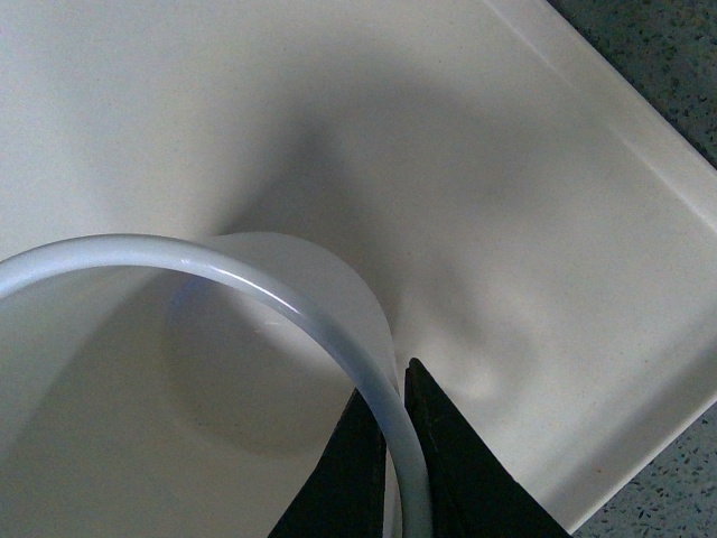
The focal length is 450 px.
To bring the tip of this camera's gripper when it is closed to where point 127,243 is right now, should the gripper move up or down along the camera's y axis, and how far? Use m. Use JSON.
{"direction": "up", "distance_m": 0.027}

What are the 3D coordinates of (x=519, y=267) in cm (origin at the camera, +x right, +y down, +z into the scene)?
(5.7, -0.2, 15.8)

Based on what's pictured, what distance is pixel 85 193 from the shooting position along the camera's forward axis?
160 millimetres

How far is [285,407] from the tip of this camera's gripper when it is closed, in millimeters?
71

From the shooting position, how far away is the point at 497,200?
158mm

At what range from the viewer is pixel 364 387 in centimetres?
6.8

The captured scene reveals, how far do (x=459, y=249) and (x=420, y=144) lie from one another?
40 millimetres

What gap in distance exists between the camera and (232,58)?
158 mm

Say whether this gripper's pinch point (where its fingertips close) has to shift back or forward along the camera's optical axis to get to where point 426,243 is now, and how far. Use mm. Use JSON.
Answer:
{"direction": "forward", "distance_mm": 58}

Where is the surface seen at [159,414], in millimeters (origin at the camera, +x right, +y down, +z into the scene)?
(-66, 46, 146)

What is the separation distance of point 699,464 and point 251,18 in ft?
0.750

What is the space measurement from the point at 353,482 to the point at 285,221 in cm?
11.0

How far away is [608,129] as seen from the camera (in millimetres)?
156

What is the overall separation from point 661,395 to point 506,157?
0.101m

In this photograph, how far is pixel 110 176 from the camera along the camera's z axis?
0.160 meters

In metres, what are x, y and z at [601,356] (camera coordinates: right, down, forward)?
(0.087, 0.030, 0.158)

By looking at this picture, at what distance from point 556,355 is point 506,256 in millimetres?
40

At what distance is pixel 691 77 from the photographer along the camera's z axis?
0.154 m

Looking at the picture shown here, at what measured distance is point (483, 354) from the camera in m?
0.159

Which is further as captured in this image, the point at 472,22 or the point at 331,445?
the point at 472,22

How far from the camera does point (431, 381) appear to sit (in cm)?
9.0

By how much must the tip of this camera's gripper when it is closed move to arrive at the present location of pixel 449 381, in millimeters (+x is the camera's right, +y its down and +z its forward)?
(25, 16, 59)

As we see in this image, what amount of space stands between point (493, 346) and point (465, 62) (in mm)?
101
